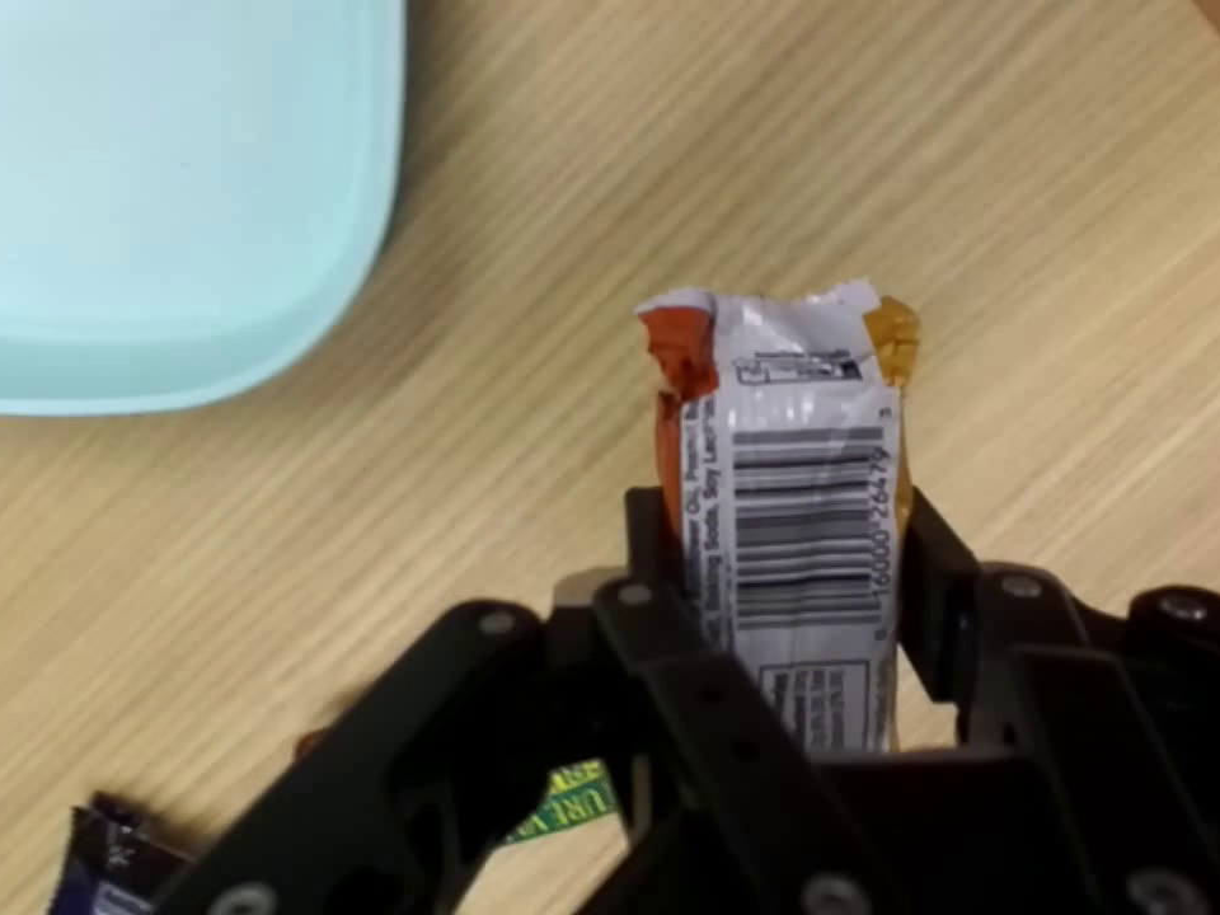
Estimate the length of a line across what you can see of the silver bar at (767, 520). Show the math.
Physical size ≈ 3.6 cm
Endpoints: (671, 526), (906, 513)
Size in the image = √((906 − 671)² + (526 − 513)²) = 235 px
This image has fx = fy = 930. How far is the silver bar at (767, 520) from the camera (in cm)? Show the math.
Distance = focal length × physical size ÷ size in the image = 930 × 3.6 ÷ 235 = 14.2 cm
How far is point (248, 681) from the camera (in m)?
0.259
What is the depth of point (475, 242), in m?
0.237
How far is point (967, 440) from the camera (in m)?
0.245
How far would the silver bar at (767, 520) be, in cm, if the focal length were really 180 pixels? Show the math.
Distance = focal length × physical size ÷ size in the image = 180 × 3.6 ÷ 235 = 2.8 cm
